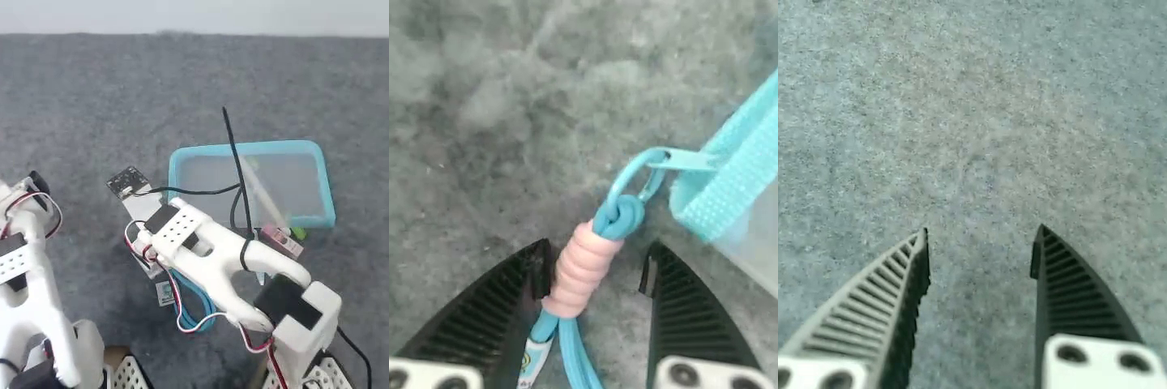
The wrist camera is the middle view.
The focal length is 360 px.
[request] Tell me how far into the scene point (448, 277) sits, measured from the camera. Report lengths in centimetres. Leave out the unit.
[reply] 14.0
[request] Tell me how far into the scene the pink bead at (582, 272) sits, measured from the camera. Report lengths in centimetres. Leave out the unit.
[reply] 12.7
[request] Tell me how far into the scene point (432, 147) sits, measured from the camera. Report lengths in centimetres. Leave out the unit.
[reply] 12.4
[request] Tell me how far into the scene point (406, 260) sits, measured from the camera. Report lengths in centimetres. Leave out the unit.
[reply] 13.8
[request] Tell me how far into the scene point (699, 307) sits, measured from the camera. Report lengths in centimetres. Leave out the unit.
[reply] 9.8
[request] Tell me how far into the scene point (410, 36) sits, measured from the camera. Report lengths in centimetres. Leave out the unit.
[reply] 11.2
